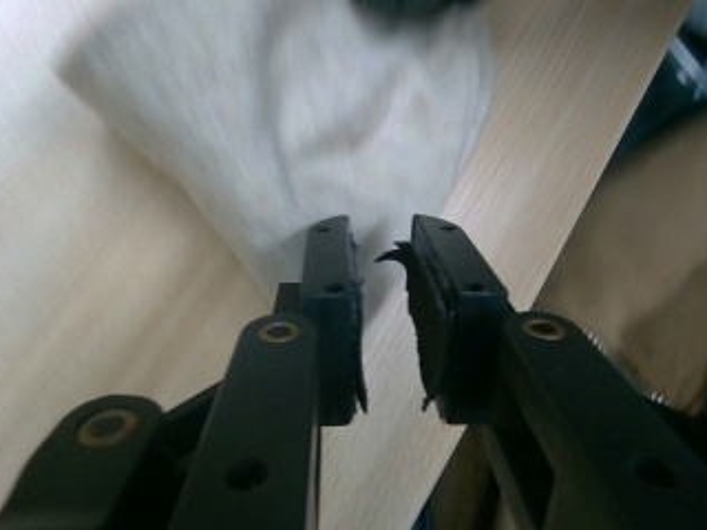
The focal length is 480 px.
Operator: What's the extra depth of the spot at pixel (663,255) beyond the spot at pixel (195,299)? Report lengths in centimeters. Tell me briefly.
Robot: About 8.0 cm.
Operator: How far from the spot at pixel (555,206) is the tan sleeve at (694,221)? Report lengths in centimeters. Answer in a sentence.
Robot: I get 8.6 cm.
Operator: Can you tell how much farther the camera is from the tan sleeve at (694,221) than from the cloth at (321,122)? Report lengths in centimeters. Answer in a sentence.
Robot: I'd say 9.0 cm.
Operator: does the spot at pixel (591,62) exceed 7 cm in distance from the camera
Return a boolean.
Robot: True
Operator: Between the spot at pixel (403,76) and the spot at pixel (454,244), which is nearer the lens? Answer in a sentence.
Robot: The nearer one is the spot at pixel (454,244).
